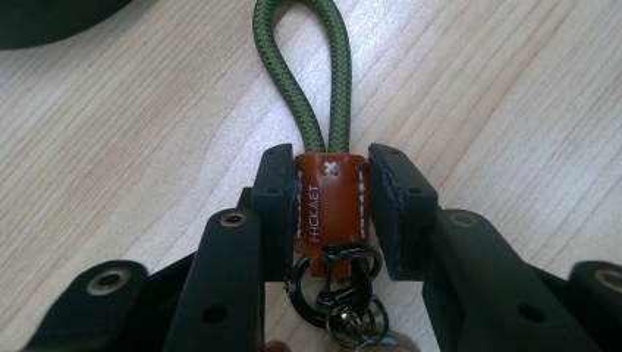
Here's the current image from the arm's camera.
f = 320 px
Measured from the camera, the point at (395,229) is 7.9 cm away.
The point at (5,169) is at a depth of 11.9 cm.
In this image, the depth of the point at (129,235) is roughly 11.6 cm.
